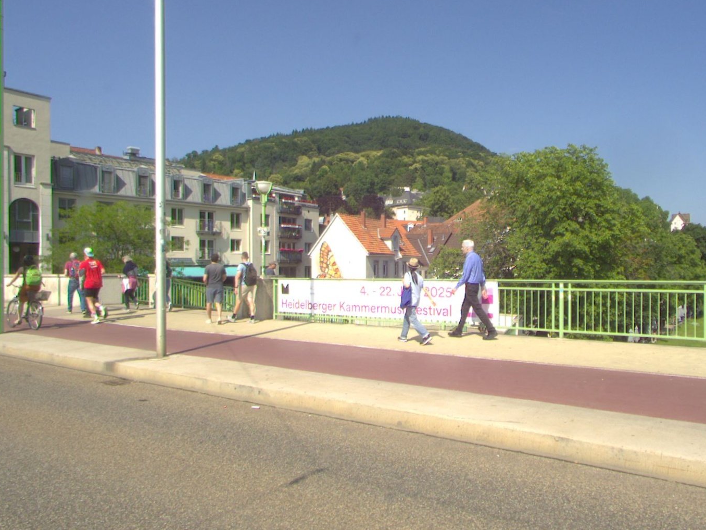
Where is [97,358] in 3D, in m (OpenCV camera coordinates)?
(-3.97, 1.40, 8.42)

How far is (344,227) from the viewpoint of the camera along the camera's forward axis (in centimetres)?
5196

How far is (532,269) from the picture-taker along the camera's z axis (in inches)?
1101

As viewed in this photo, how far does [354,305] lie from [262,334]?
2367mm

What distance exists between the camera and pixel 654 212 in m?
54.2

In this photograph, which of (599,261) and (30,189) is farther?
(30,189)

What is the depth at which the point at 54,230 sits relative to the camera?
43896 millimetres

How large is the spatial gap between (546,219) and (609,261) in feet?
16.1

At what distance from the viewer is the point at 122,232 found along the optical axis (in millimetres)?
40023

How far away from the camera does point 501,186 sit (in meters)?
36.7

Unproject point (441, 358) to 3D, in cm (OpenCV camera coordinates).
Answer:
(133, 134, 758)

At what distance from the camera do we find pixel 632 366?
6582mm

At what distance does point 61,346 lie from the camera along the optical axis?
9706mm

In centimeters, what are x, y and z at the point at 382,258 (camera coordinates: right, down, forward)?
(315, -61, 5318)

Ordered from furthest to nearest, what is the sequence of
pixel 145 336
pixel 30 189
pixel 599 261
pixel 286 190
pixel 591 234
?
pixel 286 190 > pixel 30 189 > pixel 599 261 > pixel 591 234 > pixel 145 336

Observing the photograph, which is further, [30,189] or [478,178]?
[30,189]

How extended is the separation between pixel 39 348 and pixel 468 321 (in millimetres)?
7791

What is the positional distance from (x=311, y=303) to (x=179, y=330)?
9.97 feet

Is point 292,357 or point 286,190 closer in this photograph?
point 292,357

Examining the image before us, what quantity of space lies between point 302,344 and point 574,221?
78.1 ft

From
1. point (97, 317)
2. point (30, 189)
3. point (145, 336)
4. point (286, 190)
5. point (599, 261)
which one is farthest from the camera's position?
point (286, 190)

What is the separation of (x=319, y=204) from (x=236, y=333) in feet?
179

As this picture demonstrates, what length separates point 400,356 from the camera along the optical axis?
7.79 meters
